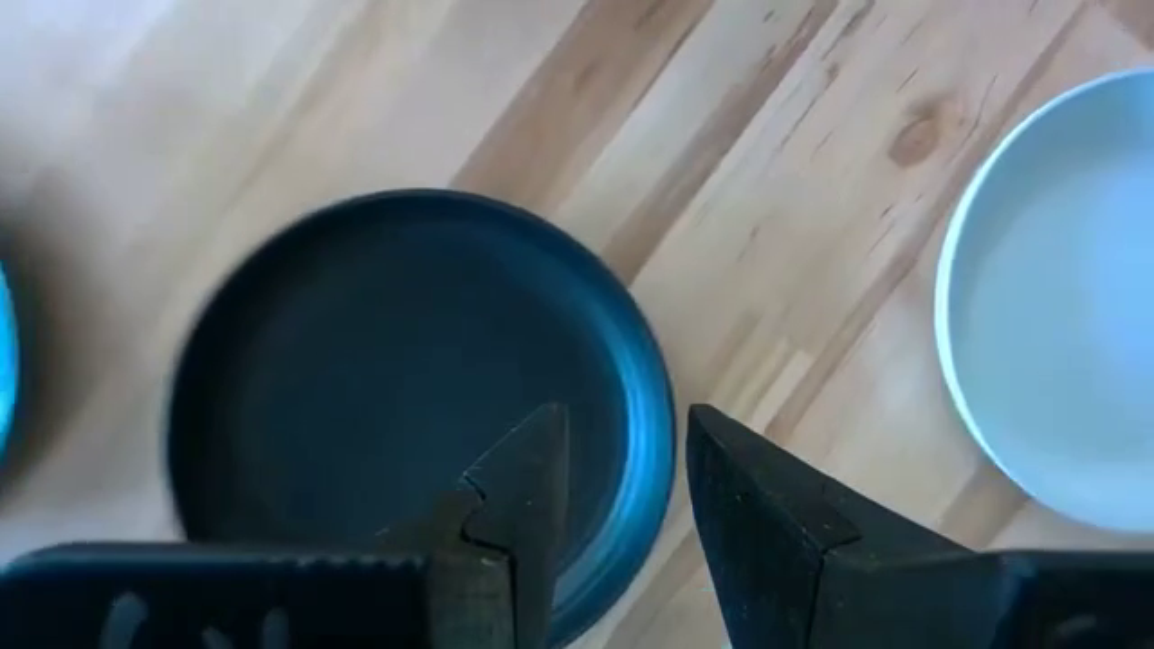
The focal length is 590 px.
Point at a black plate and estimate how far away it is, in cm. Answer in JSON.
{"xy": [422, 314], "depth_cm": 24.5}
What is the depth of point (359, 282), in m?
0.239
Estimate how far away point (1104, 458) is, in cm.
26.7
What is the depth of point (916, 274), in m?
0.267
